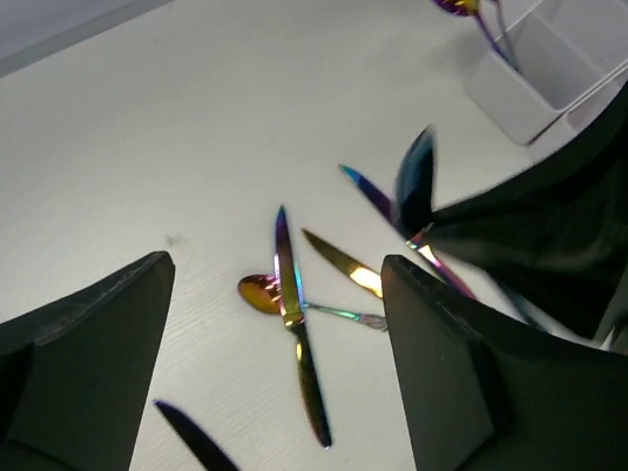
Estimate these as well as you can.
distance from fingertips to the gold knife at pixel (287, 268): 28.2 centimeters
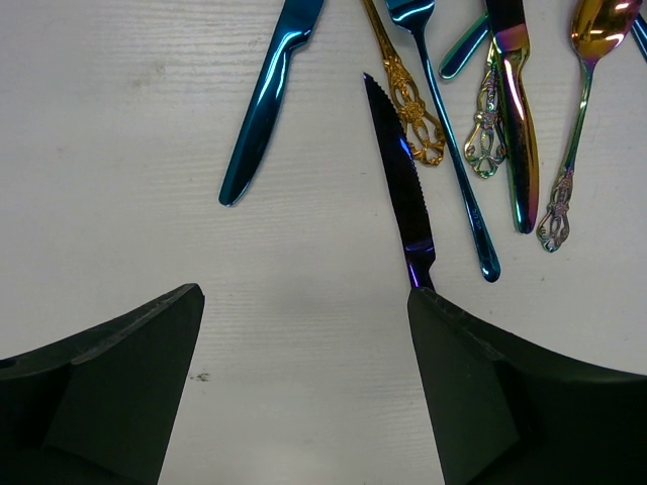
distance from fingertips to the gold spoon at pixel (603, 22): 21.8 centimeters
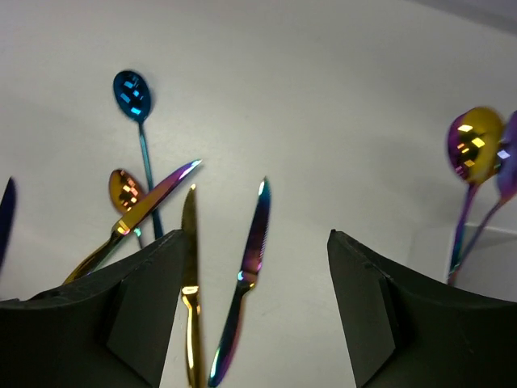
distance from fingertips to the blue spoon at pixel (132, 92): 26.4 centimeters
